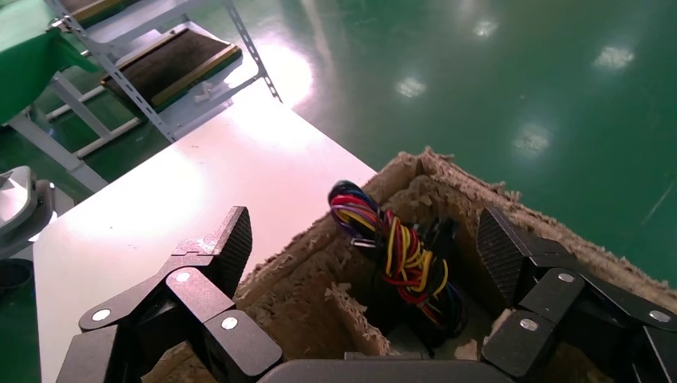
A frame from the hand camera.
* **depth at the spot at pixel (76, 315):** 0.6 meters.
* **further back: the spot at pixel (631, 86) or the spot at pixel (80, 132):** The spot at pixel (80, 132).
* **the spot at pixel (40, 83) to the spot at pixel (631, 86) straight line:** 2.1 meters.
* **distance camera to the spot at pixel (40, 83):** 1.0 meters.
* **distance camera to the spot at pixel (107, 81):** 1.7 meters.
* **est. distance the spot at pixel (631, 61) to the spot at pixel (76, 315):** 2.1 meters.
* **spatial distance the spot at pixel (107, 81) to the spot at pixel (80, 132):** 0.9 meters.
